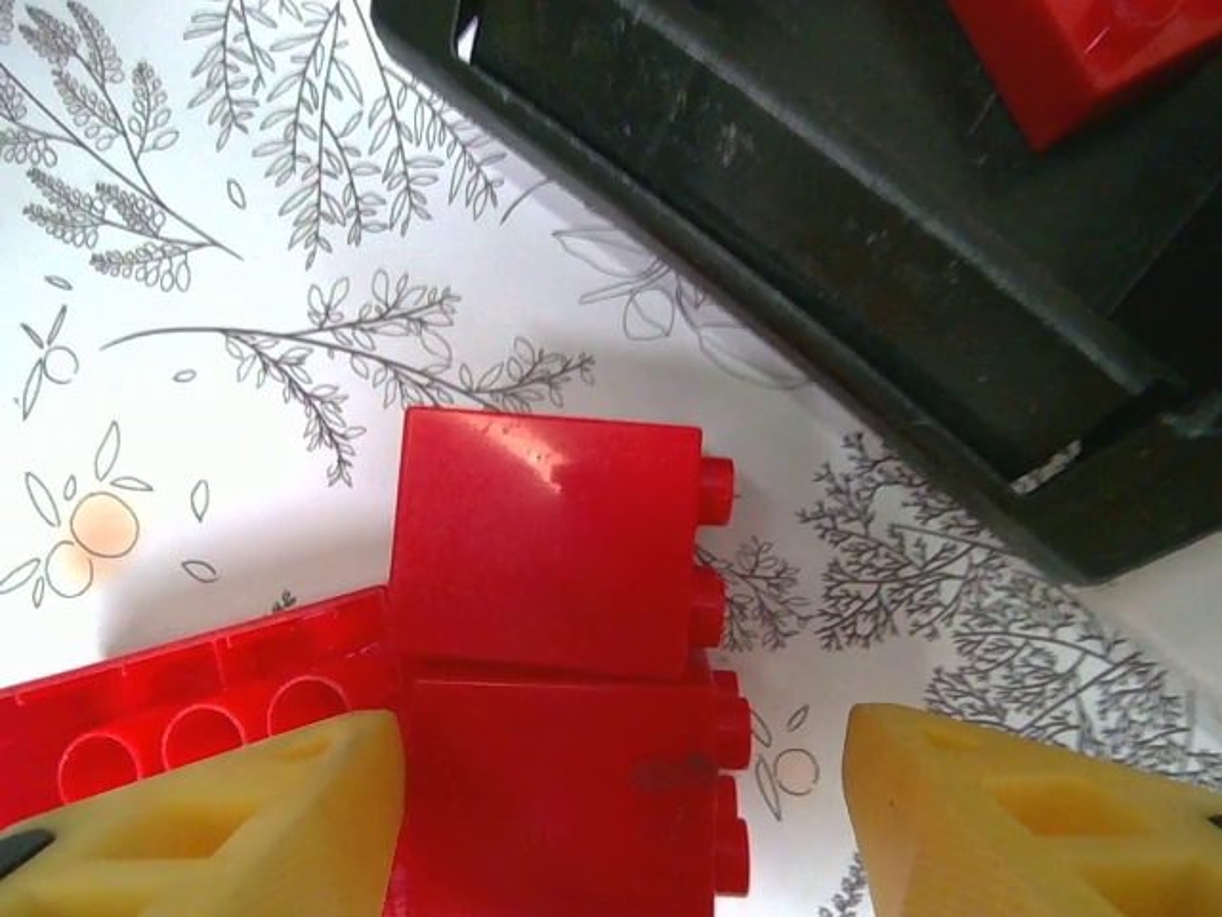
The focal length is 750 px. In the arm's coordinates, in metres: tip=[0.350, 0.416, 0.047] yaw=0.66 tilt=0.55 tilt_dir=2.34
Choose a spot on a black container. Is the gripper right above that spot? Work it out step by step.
Black container: at (802, 249)
Spot straight below the gripper: (626, 742)
Offset right in the image ≈ 0.022 m
Offset up in the image ≈ 0.060 m
Image right, in the arm's axes = (cos(yaw), sin(yaw)) = (cos(0.66), sin(0.66)) = (0.790, 0.613)
Image up, in the arm's axes = (-sin(yaw), cos(yaw)) = (-0.613, 0.790)
Move = offset right × image right + offset up × image up = 0.022 × (0.790, 0.613) + 0.060 × (-0.613, 0.790) = (-0.019, 0.061) m
Goal = tip + move = (0.350, 0.416) + (-0.019, 0.061) = (0.331, 0.477) m
Distance to move = √((-0.019)² + 0.061²) = 0.064 m
Lined up (within 0.02 m)? 0.064 ≥ 0.02, so no
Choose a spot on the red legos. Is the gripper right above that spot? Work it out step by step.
Red legos: at (545, 554)
Spot straight below the gripper: (626, 742)
Offset right in the image ≈ -0.009 m
Offset up in the image ≈ 0.024 m
Image right, in the arm's axes = (cos(yaw), sin(yaw)) = (cos(0.66), sin(0.66)) = (0.790, 0.613)
Image up, in the arm's axes = (-sin(yaw), cos(yaw)) = (-0.613, 0.790)
Move = offset right × image right + offset up × image up = -0.009 × (0.790, 0.613) + 0.024 × (-0.613, 0.790) = (-0.022, 0.013) m
Goal = tip + move = (0.350, 0.416) + (-0.022, 0.013) = (0.328, 0.429) m
Distance to move = √((-0.022)² + 0.013²) = 0.026 m
Lined up (within 0.02 m)? 0.026 ≥ 0.02, so no
